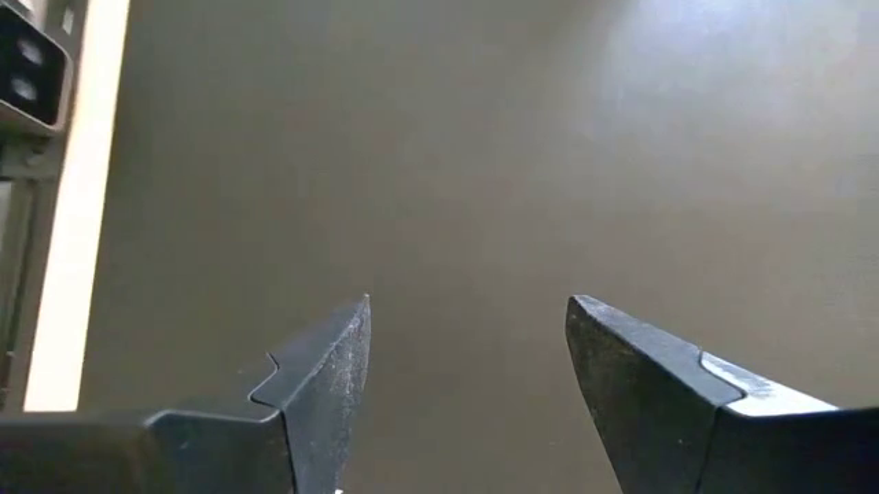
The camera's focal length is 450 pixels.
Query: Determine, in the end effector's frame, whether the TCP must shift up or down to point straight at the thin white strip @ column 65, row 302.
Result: It's down.
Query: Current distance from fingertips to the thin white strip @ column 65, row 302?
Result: Something like 228 millimeters.
